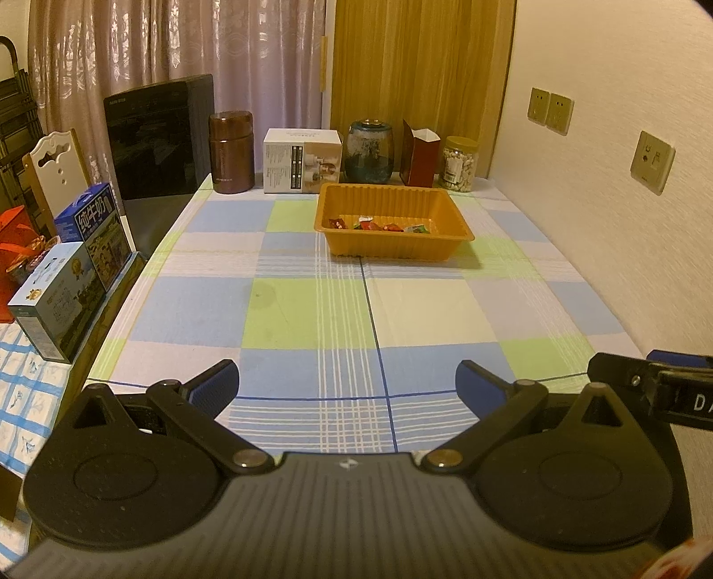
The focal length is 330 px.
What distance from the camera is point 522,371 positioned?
391mm

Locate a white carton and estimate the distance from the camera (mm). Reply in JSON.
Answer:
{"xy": [302, 161], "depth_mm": 726}

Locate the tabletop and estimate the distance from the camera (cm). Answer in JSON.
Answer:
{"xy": [311, 312], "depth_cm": 46.4}

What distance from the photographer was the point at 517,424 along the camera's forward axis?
69 millimetres

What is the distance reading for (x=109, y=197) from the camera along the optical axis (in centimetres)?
82.6

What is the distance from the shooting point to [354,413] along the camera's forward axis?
34.2 cm

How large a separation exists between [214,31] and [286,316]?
5.189 feet

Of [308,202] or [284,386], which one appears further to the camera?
[308,202]

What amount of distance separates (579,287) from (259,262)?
23.88 inches

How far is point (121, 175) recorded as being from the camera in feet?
2.89

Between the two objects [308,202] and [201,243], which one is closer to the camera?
[201,243]

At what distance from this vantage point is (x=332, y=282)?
1.708ft

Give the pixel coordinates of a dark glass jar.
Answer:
[370, 151]

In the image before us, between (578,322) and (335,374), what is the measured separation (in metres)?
0.42

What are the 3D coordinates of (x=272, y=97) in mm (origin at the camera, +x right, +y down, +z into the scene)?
(-375, -924, 1448)

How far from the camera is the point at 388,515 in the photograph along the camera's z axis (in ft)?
0.15

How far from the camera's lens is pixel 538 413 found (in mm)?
77

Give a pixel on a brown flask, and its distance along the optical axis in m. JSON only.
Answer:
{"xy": [231, 152], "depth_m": 0.698}

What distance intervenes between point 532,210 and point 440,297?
46.3cm

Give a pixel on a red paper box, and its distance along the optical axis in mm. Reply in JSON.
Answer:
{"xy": [420, 153], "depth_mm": 761}

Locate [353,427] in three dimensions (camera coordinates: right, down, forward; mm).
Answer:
(5, 152, 329)

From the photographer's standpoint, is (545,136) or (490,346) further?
(545,136)
